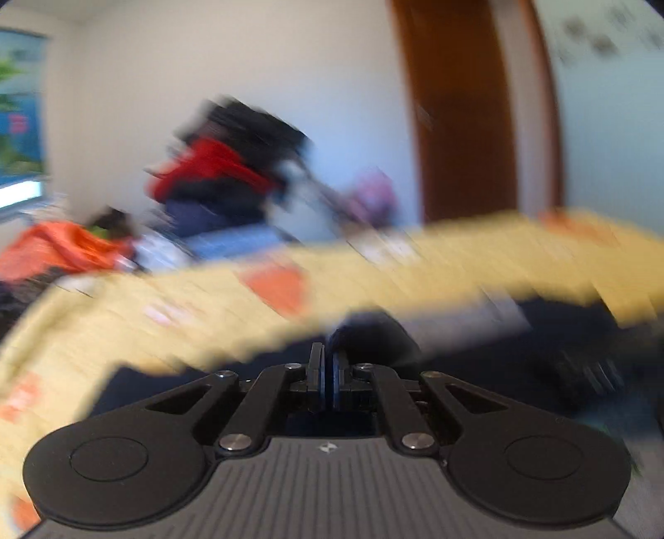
> What is the distance between the camera and the point at [375, 270], in inches? Tell me briefly.
Around 17 inches.
> What's the depth to the point at [225, 464], in inches? Tell me briefly.
Somewhere near 2 inches.
> How far away from the viewer does the point at [102, 136] sit, in inches? Tell me briefly.
73 inches or so.
> the point at [499, 291] further than 6 inches from cam
Write 1 for yes and 0 for no.
1
> What's the range from the camera to the point at [521, 262], in inches? Tell me briefly.
Depth: 15 inches.
